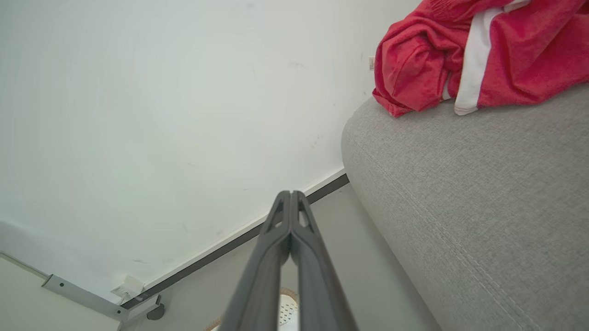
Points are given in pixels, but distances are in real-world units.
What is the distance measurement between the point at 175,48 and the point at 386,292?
762 millimetres

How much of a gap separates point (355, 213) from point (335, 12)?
1.803ft

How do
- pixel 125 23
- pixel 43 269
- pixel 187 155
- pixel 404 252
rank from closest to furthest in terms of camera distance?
pixel 404 252, pixel 125 23, pixel 187 155, pixel 43 269

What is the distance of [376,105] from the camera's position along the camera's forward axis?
381 millimetres

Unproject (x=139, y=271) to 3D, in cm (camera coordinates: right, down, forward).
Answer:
(-64.6, 37.4, 92.8)

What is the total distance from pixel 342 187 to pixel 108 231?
0.87m

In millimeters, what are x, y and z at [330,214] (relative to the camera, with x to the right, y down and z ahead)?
(127, 106, 765)

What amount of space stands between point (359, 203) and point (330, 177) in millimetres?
134

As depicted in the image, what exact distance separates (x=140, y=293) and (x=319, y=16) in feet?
3.95

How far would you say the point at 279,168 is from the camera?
0.75 metres

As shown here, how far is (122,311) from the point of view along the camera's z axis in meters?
0.85

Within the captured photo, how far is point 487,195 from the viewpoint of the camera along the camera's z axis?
184mm

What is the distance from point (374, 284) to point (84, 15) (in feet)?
2.99

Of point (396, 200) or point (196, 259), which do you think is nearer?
point (396, 200)

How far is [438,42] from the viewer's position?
0.23 metres

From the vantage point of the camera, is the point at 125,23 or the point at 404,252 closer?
the point at 404,252

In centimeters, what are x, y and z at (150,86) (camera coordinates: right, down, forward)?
(-36.8, -25.2, 57.1)

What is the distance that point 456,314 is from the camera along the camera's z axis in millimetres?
192

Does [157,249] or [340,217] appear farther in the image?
[157,249]

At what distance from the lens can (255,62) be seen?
1.885 ft

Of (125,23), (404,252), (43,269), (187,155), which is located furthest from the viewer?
(43,269)

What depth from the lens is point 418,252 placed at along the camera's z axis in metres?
0.23

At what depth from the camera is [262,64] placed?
579mm
